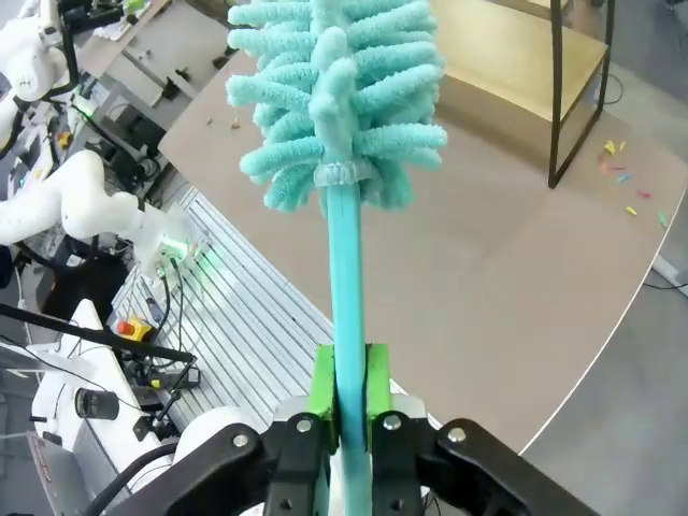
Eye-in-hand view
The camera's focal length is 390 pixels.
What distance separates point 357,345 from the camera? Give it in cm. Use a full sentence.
Relative to the camera, point 357,345 sits at a depth of 11.9 centimetres.
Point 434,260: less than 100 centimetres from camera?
Yes
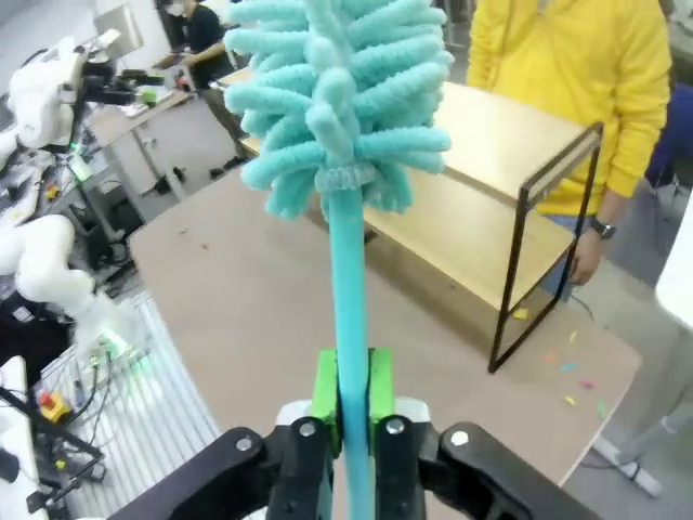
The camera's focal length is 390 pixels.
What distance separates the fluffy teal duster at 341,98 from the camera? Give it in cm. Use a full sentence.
Relative to the camera, the fluffy teal duster at 341,98 sits at a depth of 9.5 centimetres.
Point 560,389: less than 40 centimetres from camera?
No
